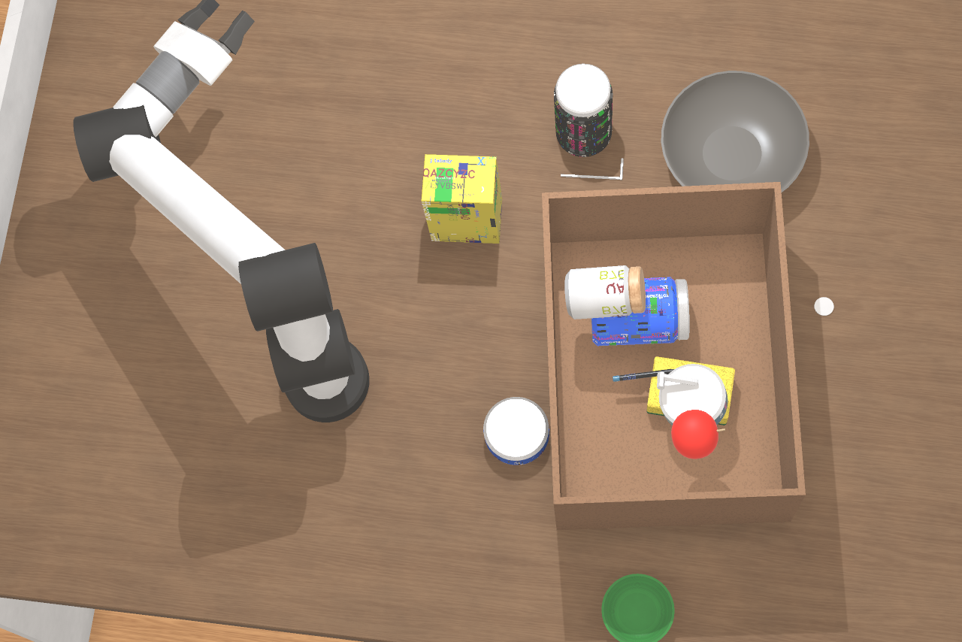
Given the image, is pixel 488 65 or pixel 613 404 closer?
pixel 613 404

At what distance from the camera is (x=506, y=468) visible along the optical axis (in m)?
2.333

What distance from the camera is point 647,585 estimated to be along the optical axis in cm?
226.7

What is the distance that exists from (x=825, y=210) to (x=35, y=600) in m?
1.168

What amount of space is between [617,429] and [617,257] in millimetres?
238

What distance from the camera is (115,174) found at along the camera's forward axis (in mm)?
2305

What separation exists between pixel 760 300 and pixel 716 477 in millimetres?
249

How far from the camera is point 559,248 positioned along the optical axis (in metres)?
2.415

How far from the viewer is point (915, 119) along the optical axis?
8.009 ft

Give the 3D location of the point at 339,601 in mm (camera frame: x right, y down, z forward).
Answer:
(-182, 361, 2295)

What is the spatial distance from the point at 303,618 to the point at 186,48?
747 millimetres

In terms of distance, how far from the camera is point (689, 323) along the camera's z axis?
7.783 feet

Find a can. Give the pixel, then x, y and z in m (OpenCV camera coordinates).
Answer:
(694, 395), at (0.270, 0.095, 2.260)

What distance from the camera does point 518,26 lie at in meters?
2.519

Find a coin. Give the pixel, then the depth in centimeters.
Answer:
(824, 306), 236.9 centimeters

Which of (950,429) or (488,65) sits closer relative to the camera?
(950,429)

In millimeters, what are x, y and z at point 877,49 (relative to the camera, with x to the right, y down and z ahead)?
(549, -375, 2475)

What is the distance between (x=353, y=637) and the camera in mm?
2281
